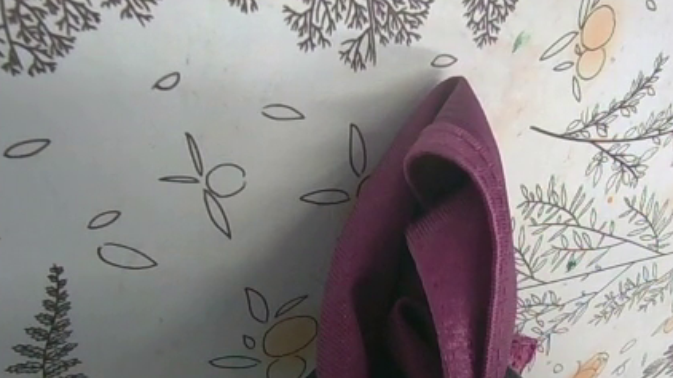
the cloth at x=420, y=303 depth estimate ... 4 inches
